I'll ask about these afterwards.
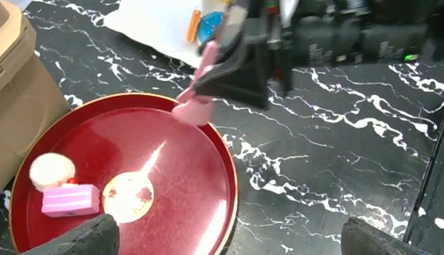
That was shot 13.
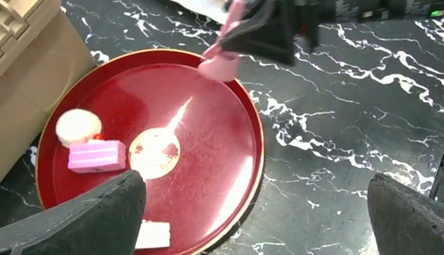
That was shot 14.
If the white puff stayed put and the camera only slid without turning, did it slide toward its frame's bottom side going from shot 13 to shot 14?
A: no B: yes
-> B
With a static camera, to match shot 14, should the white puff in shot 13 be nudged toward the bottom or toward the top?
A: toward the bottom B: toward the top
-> B
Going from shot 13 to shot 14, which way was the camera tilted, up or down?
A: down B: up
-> A
